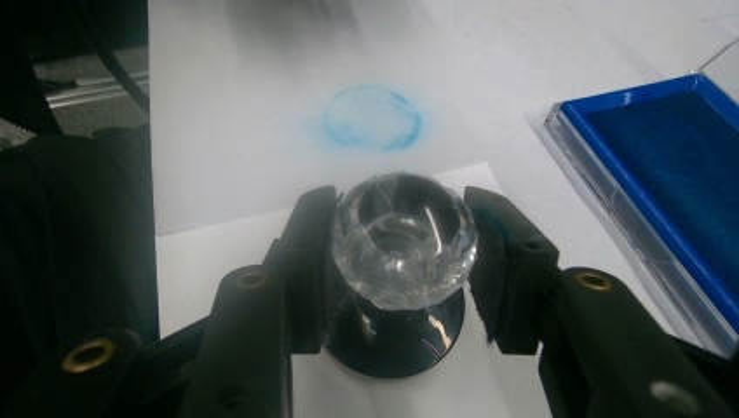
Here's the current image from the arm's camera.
Input: What is the direct line distance between pixel <61, 187> and the white paper sheet seen at <218, 262> (centimeters)? Number only.
Output: 13.6
Input: Distance of the white paper sheet seen at <218, 262> from the lens (centimeters)? Number only.
Output: 14.8
Input: What's the range from the camera to pixel <145, 63> (centimeters)? Number only.
Output: 106.2
Input: How long would a straight line from pixel <417, 281> to pixel <145, 63> be (centimeters)? Number only.
Output: 124.5
Input: How far from the camera would you say pixel <182, 246> is (centimeters)? Number only.
Output: 15.1
Input: How much extra depth does pixel <537, 385> have over pixel <440, 263> (centimeters)? Number only.
Output: 4.4
Input: distance camera pixel <67, 175>
Use centimeters. Number only.
Output: 21.8
Input: How far back from pixel <417, 281> is pixel <61, 187> along the optical axis (centimeters)? Number only.
Output: 12.7
